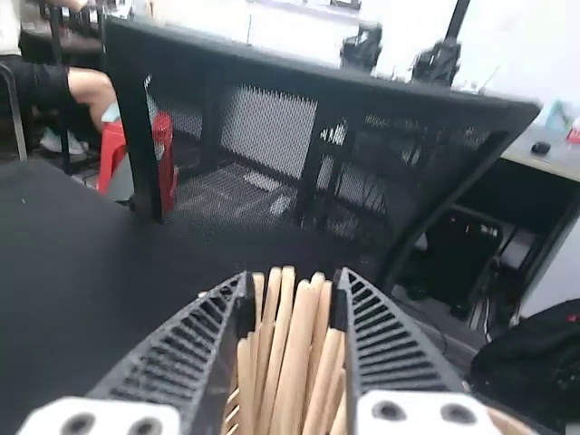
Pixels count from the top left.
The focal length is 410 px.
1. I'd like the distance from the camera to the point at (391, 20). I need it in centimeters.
192.1 centimeters
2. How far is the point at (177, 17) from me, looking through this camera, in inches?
99.3 inches
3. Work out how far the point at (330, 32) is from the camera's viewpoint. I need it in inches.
82.9 inches
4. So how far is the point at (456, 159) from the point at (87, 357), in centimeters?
40.8 centimeters
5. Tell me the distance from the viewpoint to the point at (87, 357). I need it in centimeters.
32.5 centimeters
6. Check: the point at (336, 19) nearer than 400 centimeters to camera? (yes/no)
yes
